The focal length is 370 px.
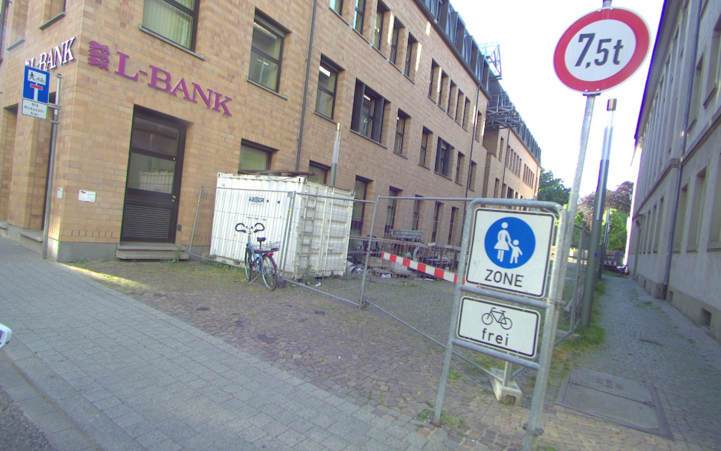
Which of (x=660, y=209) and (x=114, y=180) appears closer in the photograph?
(x=114, y=180)

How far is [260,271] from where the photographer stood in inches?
305

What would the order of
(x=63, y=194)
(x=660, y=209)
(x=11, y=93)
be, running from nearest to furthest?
(x=63, y=194), (x=11, y=93), (x=660, y=209)

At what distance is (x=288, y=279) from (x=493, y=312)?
445cm

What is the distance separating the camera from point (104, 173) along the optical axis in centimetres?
835

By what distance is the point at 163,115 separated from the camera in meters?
9.36

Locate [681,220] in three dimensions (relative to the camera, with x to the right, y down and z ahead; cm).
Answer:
(1153, -15, 1338)

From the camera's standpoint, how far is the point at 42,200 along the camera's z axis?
956 centimetres

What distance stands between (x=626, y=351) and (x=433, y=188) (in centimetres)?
1732

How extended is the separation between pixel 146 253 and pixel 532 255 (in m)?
9.15

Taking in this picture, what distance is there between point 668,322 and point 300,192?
10.0 meters

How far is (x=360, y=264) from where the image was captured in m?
14.2

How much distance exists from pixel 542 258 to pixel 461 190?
25.4 metres

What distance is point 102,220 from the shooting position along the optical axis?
838 centimetres

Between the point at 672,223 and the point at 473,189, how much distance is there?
16.5m

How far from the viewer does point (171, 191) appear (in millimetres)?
11484

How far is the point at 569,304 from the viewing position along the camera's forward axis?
2.54 m

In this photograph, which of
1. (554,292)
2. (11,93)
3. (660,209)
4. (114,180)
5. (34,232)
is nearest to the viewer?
(554,292)

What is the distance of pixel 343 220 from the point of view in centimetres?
1021

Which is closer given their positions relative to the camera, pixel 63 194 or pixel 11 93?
pixel 63 194

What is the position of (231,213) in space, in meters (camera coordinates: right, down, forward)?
(-3.36, -0.29, 9.72)

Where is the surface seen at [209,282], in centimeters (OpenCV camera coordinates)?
(-311, 114, 769)

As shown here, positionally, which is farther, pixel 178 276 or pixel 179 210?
pixel 179 210
